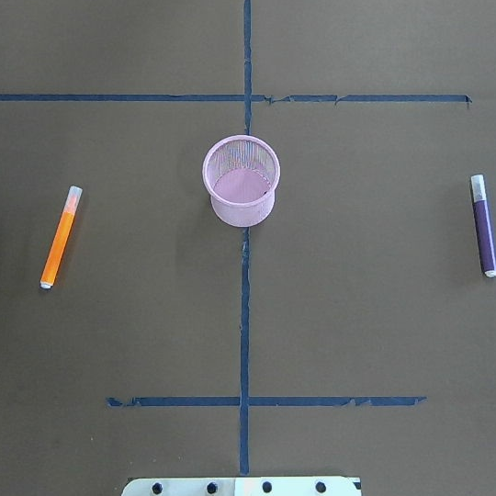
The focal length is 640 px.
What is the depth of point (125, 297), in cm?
79.9
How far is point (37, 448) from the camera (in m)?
0.735
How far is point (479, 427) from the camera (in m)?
0.748
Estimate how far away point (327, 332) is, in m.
0.784
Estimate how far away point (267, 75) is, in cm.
90.9
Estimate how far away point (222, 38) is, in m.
0.933
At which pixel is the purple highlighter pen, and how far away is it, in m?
(485, 235), 0.824 m
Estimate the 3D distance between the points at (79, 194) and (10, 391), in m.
0.253
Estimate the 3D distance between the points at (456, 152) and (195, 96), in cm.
36.7
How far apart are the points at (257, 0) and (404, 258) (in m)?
0.434
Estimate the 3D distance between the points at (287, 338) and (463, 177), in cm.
31.6
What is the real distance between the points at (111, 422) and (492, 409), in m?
0.447
